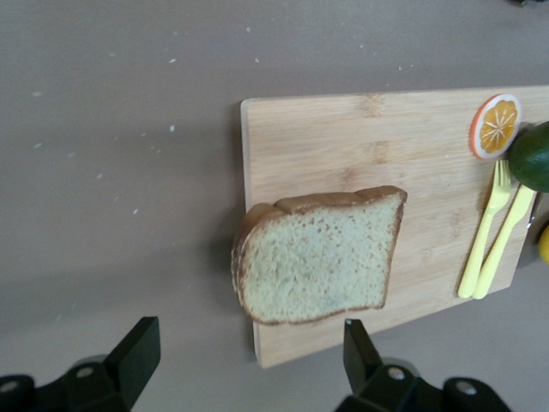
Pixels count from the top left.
Should a rope on the pale wooden cutting board at pixel [360, 172] be pulled leftwards to centre it in the frame? yes
Which half of the picture (left or right) would you mask so that the part of the pale wooden cutting board at pixel [360, 172] stays visible? left
